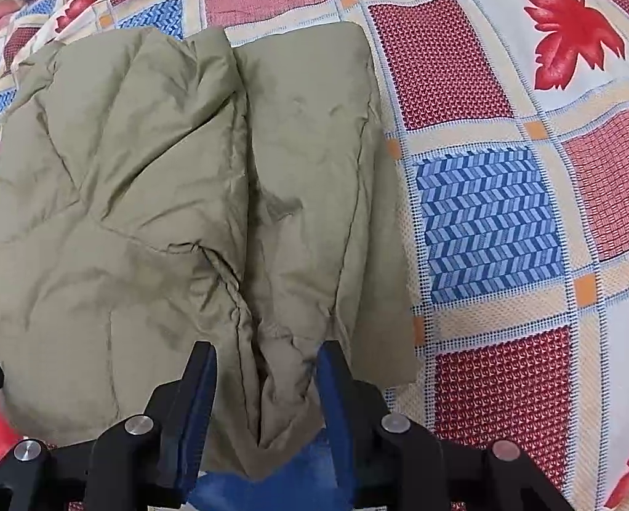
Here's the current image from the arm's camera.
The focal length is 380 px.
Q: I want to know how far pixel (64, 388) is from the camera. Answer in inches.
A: 5.7 inches
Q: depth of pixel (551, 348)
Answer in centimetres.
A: 19.5 centimetres
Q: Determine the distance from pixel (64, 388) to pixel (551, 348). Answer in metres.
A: 0.268 metres
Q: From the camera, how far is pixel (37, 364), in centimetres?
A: 15.4 centimetres
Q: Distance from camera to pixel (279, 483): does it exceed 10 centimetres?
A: yes
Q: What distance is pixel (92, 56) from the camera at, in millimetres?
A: 194 millimetres
